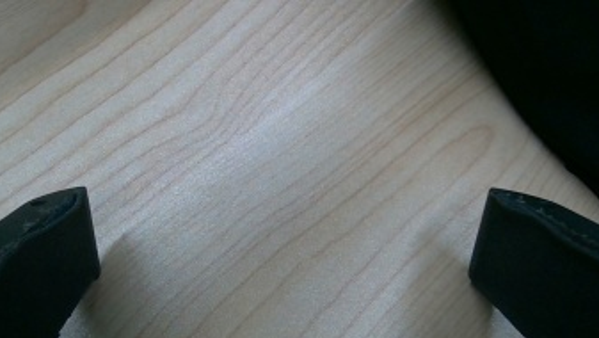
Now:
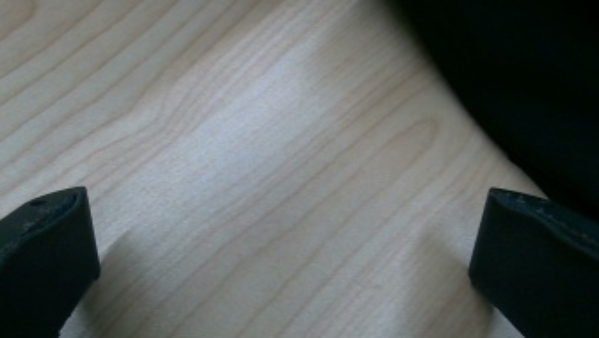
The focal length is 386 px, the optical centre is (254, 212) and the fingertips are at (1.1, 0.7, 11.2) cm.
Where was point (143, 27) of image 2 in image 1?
[194, 26]
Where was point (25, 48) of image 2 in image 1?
[78, 44]
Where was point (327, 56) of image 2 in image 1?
[380, 59]
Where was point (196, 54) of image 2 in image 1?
[248, 54]
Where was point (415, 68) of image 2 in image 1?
[468, 74]
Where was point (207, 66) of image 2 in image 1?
[259, 67]
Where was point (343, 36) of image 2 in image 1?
[396, 40]
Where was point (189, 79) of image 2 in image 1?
[241, 79]
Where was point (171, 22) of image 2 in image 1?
[222, 21]
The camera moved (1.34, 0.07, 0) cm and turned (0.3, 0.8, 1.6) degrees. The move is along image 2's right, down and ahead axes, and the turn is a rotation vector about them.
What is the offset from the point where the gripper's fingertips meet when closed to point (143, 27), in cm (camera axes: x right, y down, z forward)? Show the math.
In image 1: (194, 26)
Lens distortion: small
Without the rotation = (194, 26) rotated by (-0.3, -0.8, -1.6) degrees = (183, 30)
Shift in x = 183 - 143 = 40 px
Pixels from centre = 183 - 254 = -71 px
Depth = (focal length · move right - pixels from centre · move ahead) / shift = (386 · 1.34 - (-71) · 0) / 40 = (517.24 - 0) / 40 = 517.24 / 40 = 12.9 cm
Right of the camera = (x - centre x) · depth / focal length = (143 - 254) · 12.9 / 386 = -3.7 cm
Down from the camera = (y - centre y) · depth / focal length = (27 - 212) · 12.9 / 386 = -6.2 cm
From the fingertips = (right, down, depth) - fingertips = (-3.7, -6.2, 12.9) - (1.1, 0.7, 11.2) = (-4.8, -6.9, 1.7) cm
If I closed now, would that point be between the fingertips? no
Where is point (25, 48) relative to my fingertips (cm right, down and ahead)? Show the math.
In image 1: (78, 44)
Lens distortion: small
Without the rotation = (78, 44) rotated by (-0.3, -0.8, -1.6) degrees = (67, 50)
Shift in x = 67 - 25 = 42 px
Pixels from centre = 67 - 254 = -187 px
Depth = (focal length · move right - pixels from centre · move ahead) / shift = (386 · 1.34 - (-187) · 0) / 42 = (517.24 - 0) / 42 = 517.24 / 42 = 12.3 cm
Right of the camera = (x - centre x) · depth / focal length = (25 - 254) · 12.3 / 386 = -7.3 cm
Down from the camera = (y - centre y) · depth / focal length = (48 - 212) · 12.3 / 386 = -5.2 cm
From the fingertips = (right, down, depth) - fingertips = (-7.3, -5.2, 12.3) - (1.1, 0.7, 11.2) = (-8.4, -5.9, 1.1) cm
If I closed now, would that point be between the fingertips? no
